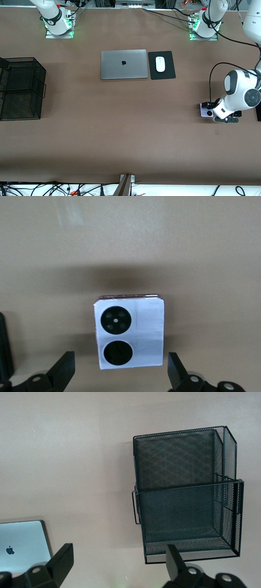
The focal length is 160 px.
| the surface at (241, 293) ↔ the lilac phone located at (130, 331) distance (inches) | 5.4 |
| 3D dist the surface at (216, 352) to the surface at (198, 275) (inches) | 4.1 |
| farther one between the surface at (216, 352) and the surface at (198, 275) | surface at (216, 352) |
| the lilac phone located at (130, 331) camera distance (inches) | 6.6 |
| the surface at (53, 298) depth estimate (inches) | 6.7 |
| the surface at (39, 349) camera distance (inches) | 7.3 |
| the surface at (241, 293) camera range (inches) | 7.2 |
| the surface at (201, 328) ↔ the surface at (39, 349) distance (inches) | 7.7 |
